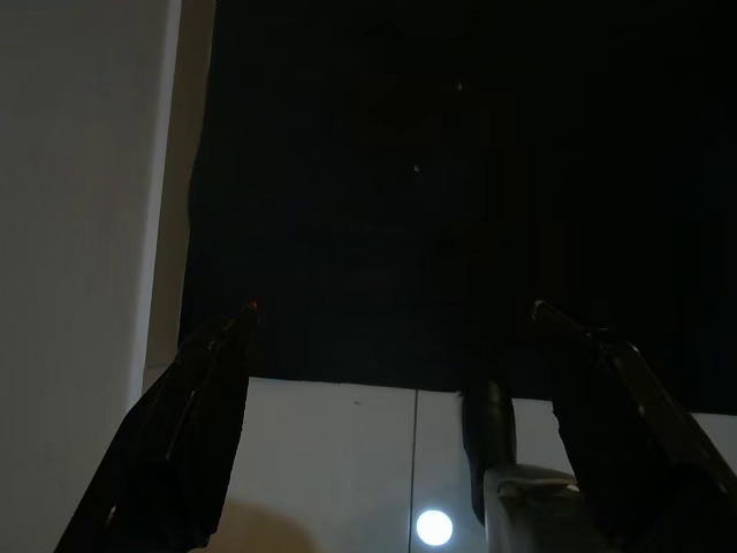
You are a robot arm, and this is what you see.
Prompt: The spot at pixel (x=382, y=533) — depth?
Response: 62 cm

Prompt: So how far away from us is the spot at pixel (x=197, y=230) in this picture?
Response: 68 cm

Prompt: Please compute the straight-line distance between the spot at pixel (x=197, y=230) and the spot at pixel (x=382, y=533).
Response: 50 cm

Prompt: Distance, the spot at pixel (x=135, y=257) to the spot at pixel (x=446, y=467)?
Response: 55 cm

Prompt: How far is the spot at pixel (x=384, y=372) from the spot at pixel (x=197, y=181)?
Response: 40 cm

